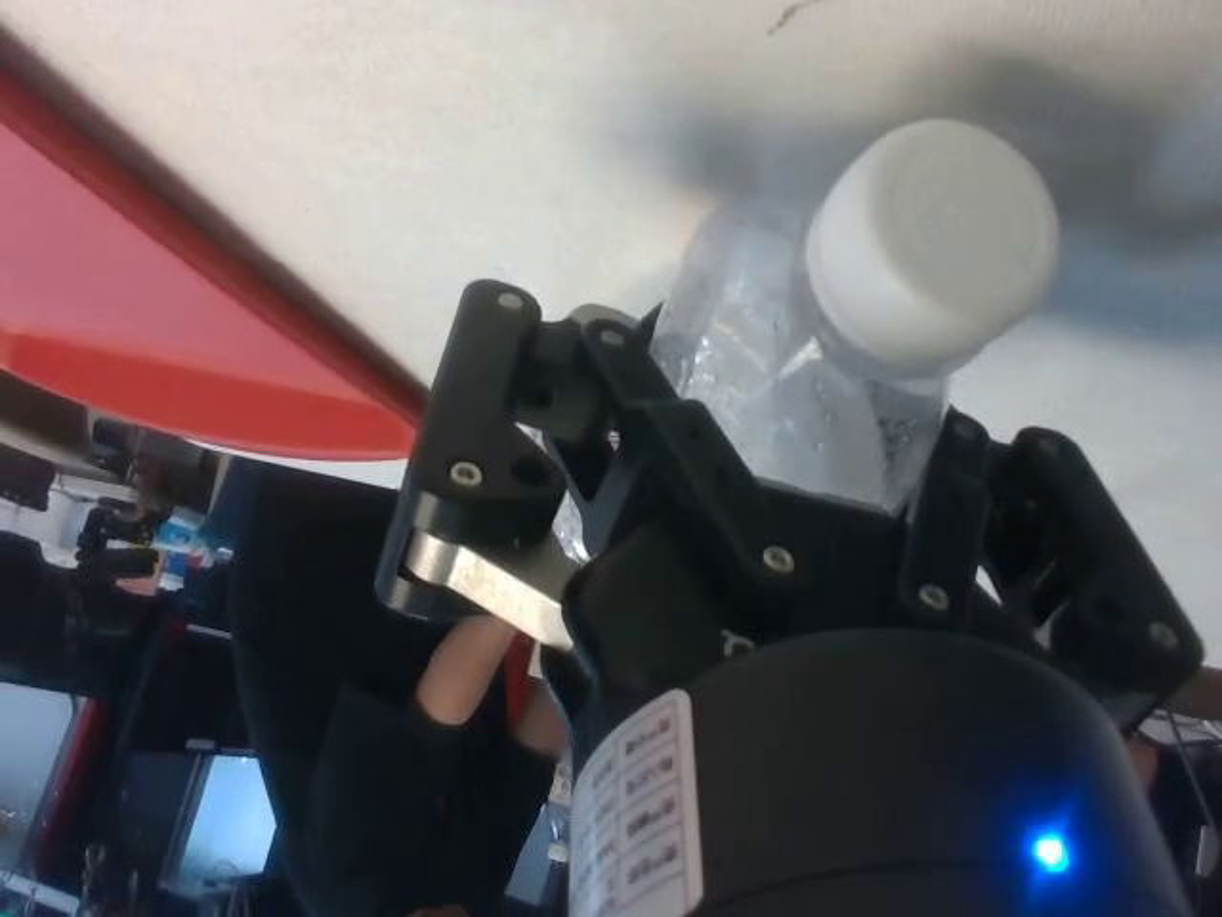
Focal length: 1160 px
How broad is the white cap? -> 0.035 m
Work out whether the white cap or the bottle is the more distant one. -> the bottle
